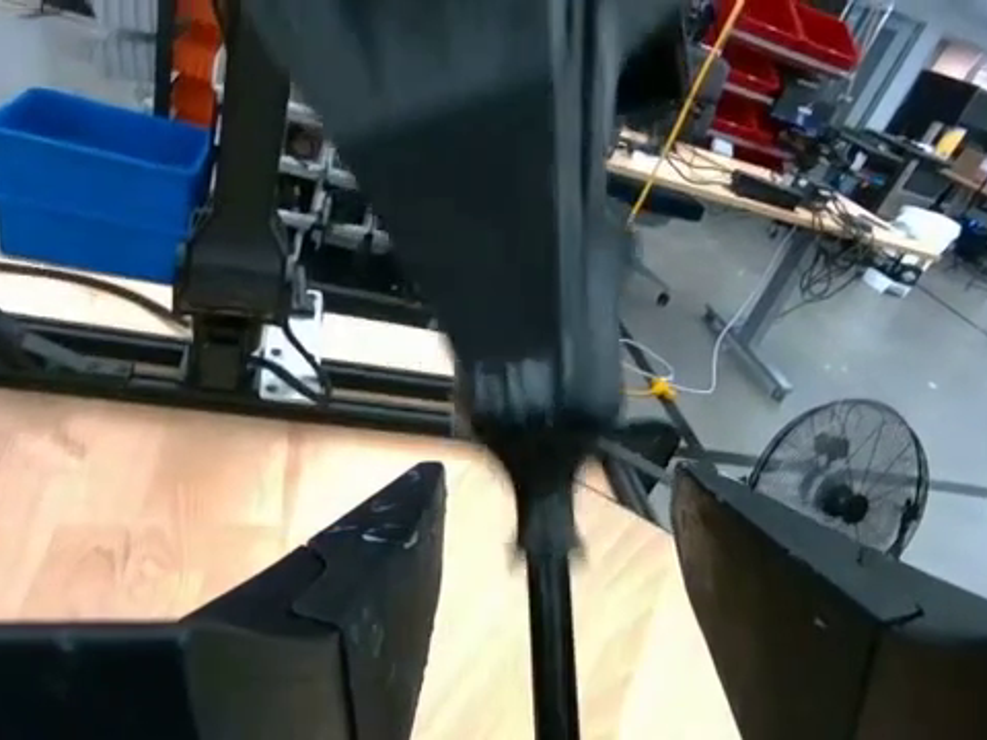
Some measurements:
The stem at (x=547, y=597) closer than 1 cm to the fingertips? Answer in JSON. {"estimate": false}
